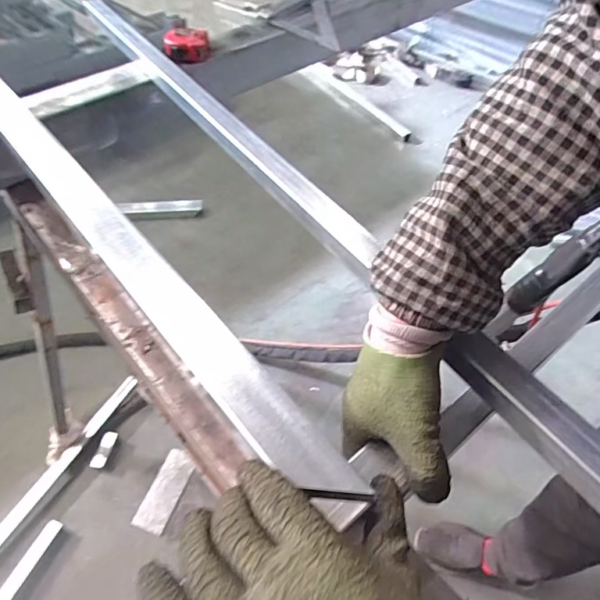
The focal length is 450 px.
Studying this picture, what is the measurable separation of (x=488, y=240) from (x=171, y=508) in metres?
1.074

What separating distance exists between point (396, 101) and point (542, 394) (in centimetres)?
219.9

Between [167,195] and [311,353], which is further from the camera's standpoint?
[167,195]

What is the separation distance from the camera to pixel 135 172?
1861 mm

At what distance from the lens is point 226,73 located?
81.6cm

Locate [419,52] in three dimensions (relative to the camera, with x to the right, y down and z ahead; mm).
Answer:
(644, -1337, 2452)

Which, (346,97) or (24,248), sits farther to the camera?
(346,97)

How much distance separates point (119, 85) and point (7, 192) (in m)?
0.243

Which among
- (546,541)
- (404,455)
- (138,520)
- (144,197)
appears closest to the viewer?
(404,455)

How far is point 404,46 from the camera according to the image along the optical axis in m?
2.437

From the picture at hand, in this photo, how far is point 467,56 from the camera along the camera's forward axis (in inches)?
93.15

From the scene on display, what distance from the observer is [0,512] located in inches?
43.56

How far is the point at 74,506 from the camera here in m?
1.084

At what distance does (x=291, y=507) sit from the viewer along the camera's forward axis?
0.779 feet

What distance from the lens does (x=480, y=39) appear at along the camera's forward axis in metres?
2.226

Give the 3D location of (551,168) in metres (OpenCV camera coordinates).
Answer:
(0.153, -0.080, 0.276)

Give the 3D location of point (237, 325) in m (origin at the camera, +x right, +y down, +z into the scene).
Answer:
(-0.196, 0.079, 1.415)

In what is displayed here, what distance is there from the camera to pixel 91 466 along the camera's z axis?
116.9 centimetres

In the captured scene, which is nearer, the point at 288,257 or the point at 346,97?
the point at 288,257

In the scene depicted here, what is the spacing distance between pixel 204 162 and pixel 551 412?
1.763 meters

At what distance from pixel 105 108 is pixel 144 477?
2.870 ft

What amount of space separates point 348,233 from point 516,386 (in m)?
1.380

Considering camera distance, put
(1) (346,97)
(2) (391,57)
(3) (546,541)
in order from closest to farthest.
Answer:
(3) (546,541)
(1) (346,97)
(2) (391,57)
